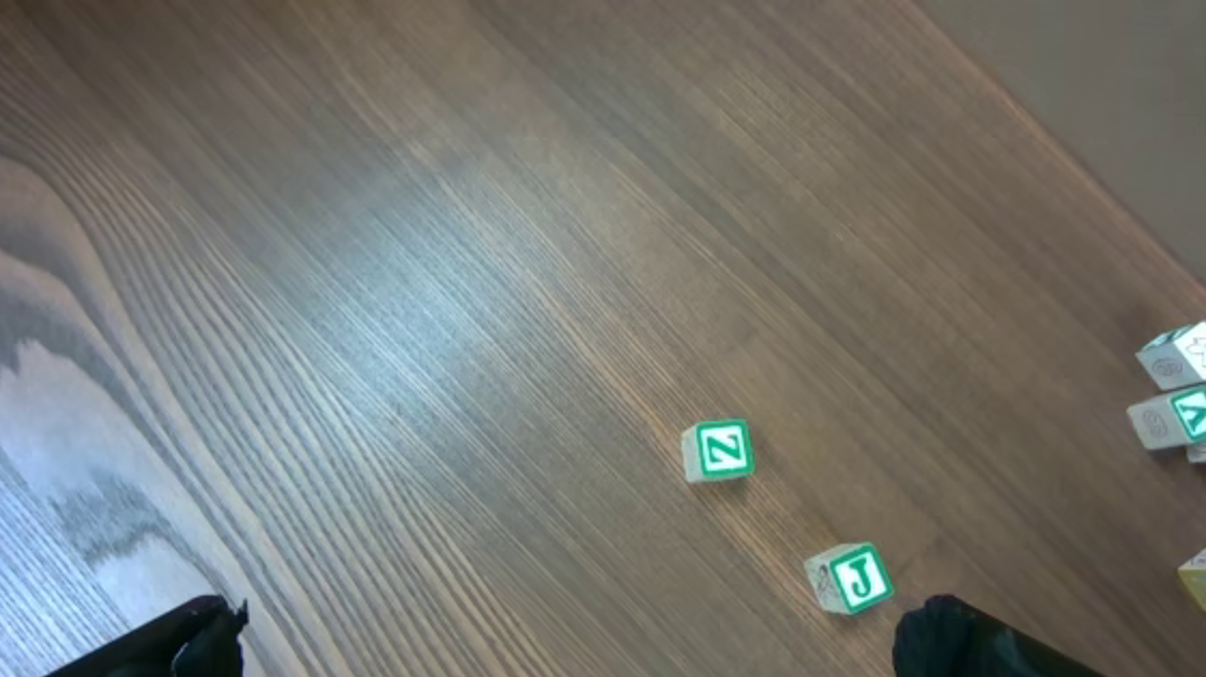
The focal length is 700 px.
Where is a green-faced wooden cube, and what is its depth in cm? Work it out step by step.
Location: (719, 452)
Opposite edges: (682, 455), (750, 445)
Apparent size = √((750 - 682)² + (455 - 445)²) = 69 px
Physical size ≈ 3.8 cm
Depth = focal length × physical size / apparent size = 700 × 3.8 / 69 = 38.6 cm
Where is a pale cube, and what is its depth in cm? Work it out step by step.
Location: (1187, 355)
Opposite edges: (1169, 332), (1201, 380)
Apparent size = √((1201 - 1169)² + (380 - 332)²) = 58 px
Physical size ≈ 3.5 cm
Depth = focal length × physical size / apparent size = 700 × 3.5 / 58 = 42.2 cm
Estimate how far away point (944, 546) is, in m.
0.417
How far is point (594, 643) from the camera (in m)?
0.379
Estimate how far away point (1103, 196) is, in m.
0.498
